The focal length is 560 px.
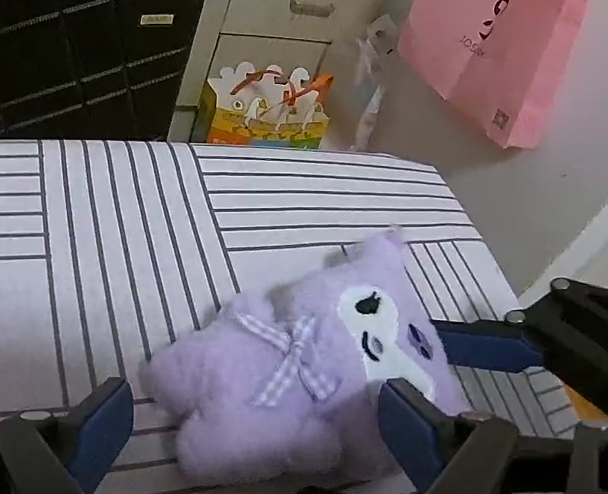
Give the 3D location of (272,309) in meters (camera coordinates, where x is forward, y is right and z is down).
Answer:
(0.175, -0.010, 0.020)

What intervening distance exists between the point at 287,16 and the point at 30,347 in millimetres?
1014

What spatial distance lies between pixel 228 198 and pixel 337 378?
11.3cm

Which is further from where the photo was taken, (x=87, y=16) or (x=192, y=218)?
(x=87, y=16)

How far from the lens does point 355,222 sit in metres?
0.270

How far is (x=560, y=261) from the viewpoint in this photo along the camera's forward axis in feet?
2.657

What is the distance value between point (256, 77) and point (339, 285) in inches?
38.22

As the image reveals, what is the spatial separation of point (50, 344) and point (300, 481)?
0.095m

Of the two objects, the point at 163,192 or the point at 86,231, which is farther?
the point at 163,192

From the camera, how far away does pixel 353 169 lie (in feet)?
0.977

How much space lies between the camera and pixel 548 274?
2.747 feet

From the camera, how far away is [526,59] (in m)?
0.731

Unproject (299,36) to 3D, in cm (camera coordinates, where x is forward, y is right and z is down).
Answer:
(110.2, -0.3, -43.9)

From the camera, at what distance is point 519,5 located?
74.1 cm

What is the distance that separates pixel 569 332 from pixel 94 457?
163 millimetres

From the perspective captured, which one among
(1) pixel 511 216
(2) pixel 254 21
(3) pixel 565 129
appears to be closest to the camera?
(3) pixel 565 129

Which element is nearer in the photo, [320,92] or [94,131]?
[94,131]

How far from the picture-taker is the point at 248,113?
3.481ft

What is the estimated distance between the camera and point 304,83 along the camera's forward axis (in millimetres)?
1162

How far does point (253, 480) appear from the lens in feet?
0.498

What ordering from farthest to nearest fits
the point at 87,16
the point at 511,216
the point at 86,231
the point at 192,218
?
1. the point at 511,216
2. the point at 87,16
3. the point at 192,218
4. the point at 86,231

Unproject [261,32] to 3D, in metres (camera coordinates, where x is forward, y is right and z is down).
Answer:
(1.057, -0.079, -0.431)

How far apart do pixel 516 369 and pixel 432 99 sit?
0.889 metres
